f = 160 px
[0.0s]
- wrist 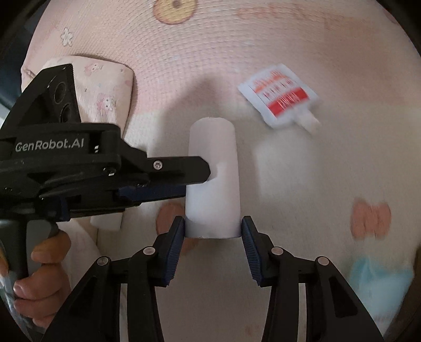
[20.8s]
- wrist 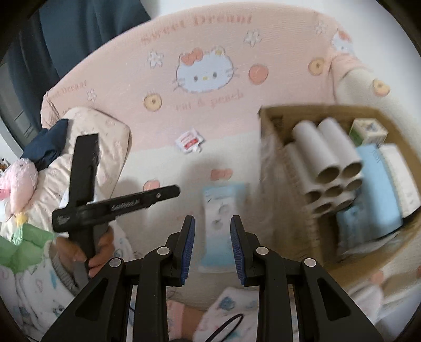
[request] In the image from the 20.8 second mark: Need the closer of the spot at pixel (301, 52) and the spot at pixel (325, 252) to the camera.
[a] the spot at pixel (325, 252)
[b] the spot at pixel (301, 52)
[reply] [a] the spot at pixel (325, 252)
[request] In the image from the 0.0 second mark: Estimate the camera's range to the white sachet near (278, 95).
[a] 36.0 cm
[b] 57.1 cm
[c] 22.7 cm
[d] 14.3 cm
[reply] [d] 14.3 cm
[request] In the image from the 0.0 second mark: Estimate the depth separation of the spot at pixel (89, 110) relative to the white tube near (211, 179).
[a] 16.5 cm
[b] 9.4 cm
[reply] [b] 9.4 cm
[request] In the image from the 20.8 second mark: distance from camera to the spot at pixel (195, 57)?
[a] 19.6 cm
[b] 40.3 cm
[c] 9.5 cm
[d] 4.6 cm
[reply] [b] 40.3 cm
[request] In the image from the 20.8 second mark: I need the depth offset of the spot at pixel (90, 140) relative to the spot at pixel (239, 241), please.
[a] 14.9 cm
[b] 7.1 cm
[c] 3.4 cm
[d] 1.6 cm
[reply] [b] 7.1 cm
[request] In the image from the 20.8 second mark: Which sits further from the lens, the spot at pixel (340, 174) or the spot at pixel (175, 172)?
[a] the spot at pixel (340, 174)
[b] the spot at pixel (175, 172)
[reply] [b] the spot at pixel (175, 172)
